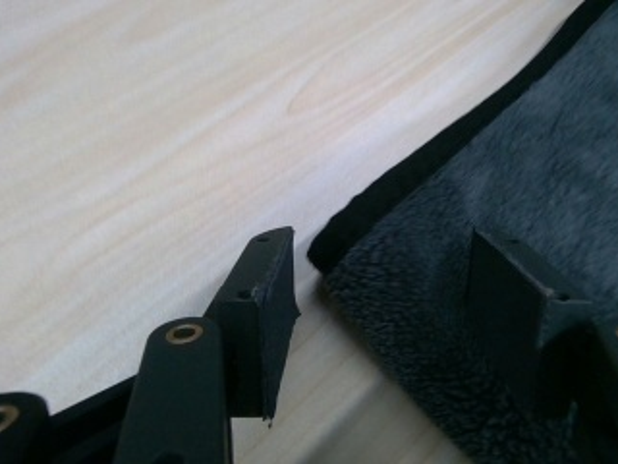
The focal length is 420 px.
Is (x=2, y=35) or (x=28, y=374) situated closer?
(x=28, y=374)

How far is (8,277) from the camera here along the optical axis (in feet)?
0.40

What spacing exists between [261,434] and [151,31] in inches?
6.13

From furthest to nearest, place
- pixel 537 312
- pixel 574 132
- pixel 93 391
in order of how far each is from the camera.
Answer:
pixel 574 132 > pixel 93 391 > pixel 537 312

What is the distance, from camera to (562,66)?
153 mm

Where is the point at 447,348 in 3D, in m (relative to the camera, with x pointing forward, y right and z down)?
(0.089, 0.030, 0.026)

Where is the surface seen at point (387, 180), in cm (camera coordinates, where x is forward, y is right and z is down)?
(11.8, 2.3, -1.5)

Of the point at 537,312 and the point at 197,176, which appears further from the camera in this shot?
the point at 197,176

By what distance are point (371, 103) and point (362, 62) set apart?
0.02 m

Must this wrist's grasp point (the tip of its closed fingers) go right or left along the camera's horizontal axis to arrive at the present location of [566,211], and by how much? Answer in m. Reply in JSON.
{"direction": "right", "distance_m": 0.052}

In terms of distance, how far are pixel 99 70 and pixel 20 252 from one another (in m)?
0.07

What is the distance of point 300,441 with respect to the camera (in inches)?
3.93

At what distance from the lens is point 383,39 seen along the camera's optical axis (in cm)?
16.9

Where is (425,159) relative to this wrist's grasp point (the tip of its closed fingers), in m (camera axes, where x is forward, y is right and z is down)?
(0.014, 0.016, -0.029)

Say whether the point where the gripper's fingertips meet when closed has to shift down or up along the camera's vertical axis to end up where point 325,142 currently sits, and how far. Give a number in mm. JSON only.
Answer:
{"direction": "up", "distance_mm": 37}

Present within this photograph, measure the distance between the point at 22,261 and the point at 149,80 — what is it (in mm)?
76

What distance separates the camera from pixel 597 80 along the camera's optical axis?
0.15m

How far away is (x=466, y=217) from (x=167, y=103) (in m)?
0.11

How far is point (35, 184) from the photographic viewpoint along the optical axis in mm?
137

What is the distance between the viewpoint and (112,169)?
13.9cm

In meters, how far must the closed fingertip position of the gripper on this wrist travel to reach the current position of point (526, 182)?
0.05

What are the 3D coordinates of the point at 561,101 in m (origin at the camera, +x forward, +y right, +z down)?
(0.142, 0.091, -0.047)

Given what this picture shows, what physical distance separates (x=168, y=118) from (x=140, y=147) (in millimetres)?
15

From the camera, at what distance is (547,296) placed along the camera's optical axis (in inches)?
2.60

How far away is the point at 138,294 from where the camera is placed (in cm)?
11.9

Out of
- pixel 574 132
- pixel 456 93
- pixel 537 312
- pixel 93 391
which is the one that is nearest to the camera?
pixel 537 312

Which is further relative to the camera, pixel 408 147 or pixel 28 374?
pixel 408 147
